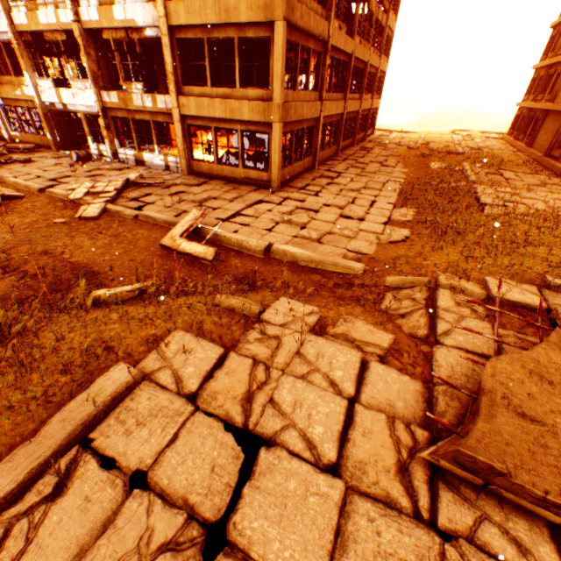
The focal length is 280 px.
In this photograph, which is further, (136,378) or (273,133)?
(273,133)

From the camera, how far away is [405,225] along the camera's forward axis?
32.8 feet

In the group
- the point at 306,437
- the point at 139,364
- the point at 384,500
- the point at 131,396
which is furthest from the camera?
the point at 139,364

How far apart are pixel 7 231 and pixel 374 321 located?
10.1 meters

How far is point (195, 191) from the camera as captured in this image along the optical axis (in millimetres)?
11914

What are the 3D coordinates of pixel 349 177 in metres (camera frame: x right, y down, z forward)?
(3.71, -5.55, 15.12)

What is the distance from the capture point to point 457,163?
18.6 metres

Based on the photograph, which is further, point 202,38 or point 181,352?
point 202,38

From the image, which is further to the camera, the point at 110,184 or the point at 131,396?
the point at 110,184

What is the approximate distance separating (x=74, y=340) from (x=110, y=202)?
8380mm

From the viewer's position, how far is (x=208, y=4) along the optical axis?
10055mm

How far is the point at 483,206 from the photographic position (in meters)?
10.9

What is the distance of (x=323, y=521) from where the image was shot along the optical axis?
2328mm

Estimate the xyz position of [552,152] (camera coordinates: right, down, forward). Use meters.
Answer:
(18.33, -8.65, 18.89)

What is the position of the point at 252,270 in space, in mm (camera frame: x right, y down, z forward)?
(-736, -269, 7473)

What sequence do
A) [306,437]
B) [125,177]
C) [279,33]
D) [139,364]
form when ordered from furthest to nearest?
[125,177], [279,33], [139,364], [306,437]

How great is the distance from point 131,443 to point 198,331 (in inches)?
58.1

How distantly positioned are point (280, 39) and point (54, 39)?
12.2 meters

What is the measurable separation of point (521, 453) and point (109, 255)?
8492 mm

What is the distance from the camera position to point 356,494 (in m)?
2.53

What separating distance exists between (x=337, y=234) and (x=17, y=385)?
26.2 feet

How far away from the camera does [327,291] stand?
254 inches

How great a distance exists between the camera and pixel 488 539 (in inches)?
90.1
